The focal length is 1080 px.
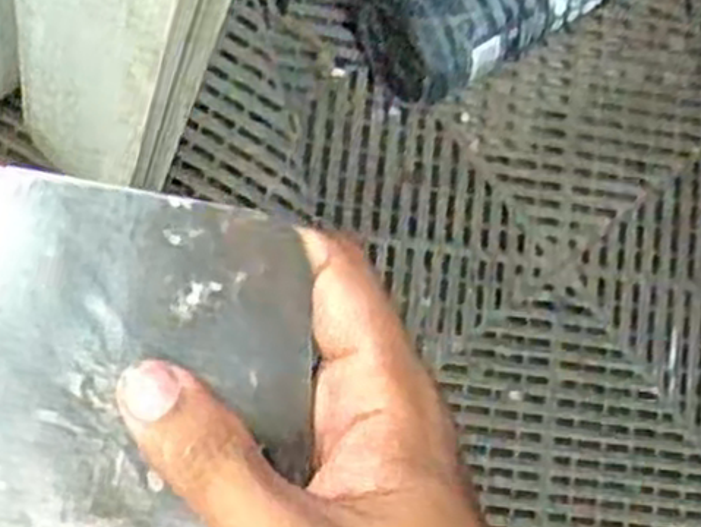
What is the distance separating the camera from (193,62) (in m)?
0.362

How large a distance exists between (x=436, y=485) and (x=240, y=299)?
6.8cm

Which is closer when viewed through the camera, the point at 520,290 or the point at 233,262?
the point at 233,262

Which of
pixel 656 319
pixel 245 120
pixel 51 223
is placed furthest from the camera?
pixel 656 319

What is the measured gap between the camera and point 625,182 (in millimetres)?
805

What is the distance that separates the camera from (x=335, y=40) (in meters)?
0.761

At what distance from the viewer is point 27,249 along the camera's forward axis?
26.8cm

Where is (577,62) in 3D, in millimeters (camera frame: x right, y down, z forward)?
(158, -141, 821)

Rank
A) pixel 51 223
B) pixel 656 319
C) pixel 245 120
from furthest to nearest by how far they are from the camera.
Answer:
1. pixel 656 319
2. pixel 245 120
3. pixel 51 223

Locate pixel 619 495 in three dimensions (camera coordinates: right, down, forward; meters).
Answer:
(0.179, 0.158, 0.757)

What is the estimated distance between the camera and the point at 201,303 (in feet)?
0.907

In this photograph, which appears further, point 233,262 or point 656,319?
point 656,319

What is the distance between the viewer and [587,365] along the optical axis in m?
0.772

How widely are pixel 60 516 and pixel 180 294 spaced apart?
6.7 cm

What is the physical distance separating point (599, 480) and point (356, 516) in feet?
1.769

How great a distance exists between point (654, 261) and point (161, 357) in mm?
582

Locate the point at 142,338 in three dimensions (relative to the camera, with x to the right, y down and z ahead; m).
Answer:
(-0.054, 0.019, 0.275)

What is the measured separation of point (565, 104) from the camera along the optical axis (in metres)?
0.809

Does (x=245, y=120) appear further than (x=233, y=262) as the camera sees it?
Yes

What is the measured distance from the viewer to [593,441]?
0.760m

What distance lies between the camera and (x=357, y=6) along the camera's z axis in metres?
0.782

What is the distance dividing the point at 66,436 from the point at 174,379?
34 millimetres

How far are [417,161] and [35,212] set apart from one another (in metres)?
0.513
